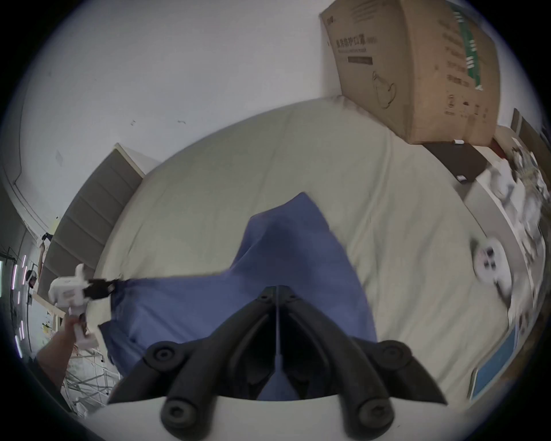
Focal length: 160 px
How far is the spot at (383, 270) from the spot at (171, 131)? Measure in m.
About 1.206 m.
Which is closer to where the photo was taken from, the spot at (157, 325) or the spot at (171, 131)?
The spot at (157, 325).
I need the depth offset of the spot at (383, 270) relative to the spot at (250, 309), please. Measure in m.
About 0.105 m.
Tell me how far into the scene the spot at (295, 287) sits, measured from the camera. Measure in m.
About 0.208 m.
Given 0.4 m, is the spot at (375, 327) nearer the camera than that? Yes or no?
Yes.
distance camera the spot at (347, 226)
Measure in m.
About 0.240 m.
How far does the spot at (375, 327) sit from the spot at (157, 325)? Measure in m.
About 0.370 m.
